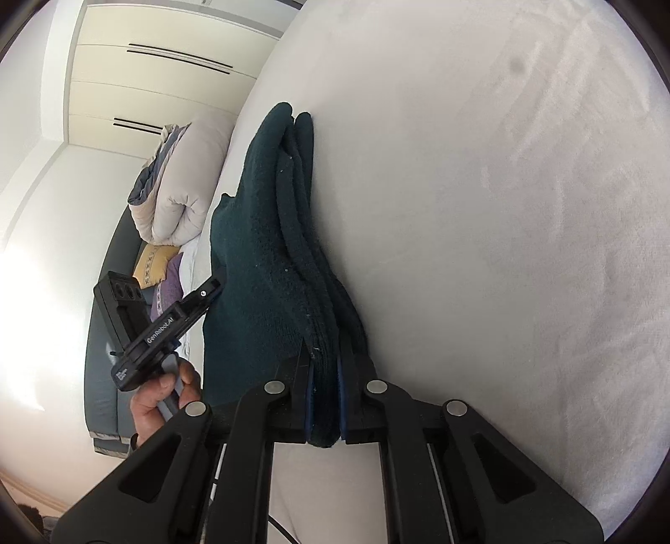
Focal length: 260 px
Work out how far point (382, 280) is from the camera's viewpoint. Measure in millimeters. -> approx. 134 millimeters
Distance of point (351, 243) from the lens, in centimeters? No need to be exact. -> approx. 16 centimeters
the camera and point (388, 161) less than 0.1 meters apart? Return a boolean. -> false
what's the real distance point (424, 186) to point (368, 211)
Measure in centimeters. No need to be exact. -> approx. 4 centimeters
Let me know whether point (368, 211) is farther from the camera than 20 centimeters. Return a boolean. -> false
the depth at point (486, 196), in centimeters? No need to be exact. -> approx. 9 centimeters
